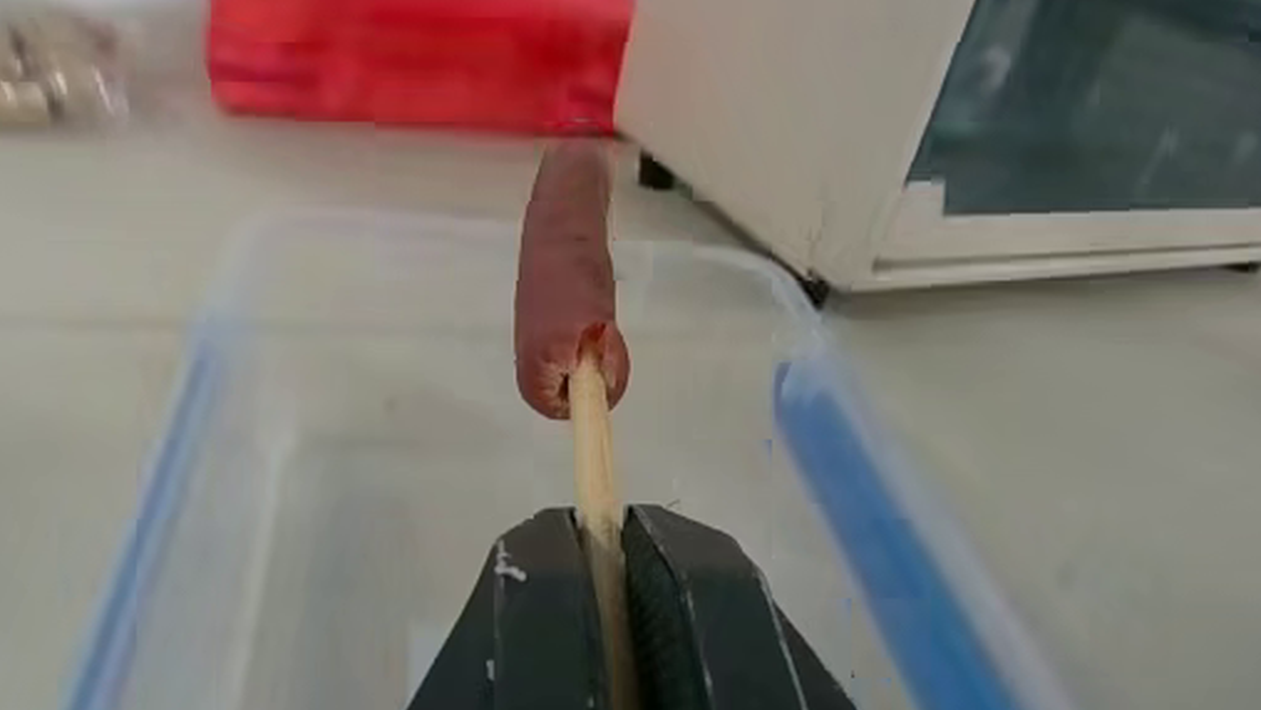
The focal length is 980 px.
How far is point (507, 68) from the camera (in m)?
0.484
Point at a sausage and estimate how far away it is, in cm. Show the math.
Pixel: (564, 311)
Endpoints: (517, 284), (611, 276)
Size in pixels = √((611 − 517)² + (284 − 276)²) = 94 px
Physical size ≈ 1.3 cm
Distance = focal length × physical size / size in pixels = 980 × 1.3 / 94 = 13.6 cm
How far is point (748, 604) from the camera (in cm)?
7.3
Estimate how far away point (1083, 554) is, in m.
0.272
